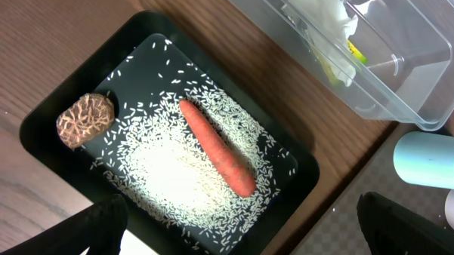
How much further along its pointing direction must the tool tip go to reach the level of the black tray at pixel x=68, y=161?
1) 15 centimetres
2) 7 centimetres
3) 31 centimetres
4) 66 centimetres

1)

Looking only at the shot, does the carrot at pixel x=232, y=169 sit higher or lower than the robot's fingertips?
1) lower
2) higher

2)

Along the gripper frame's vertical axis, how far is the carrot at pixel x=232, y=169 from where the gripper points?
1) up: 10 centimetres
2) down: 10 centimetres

2)

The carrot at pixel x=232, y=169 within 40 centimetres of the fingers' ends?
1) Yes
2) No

1)

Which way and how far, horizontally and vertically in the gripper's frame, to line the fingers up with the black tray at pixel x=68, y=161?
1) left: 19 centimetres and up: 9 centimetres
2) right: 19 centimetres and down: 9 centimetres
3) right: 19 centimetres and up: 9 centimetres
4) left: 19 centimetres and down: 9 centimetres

4)

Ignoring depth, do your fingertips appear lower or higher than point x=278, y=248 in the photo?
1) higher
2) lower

1)

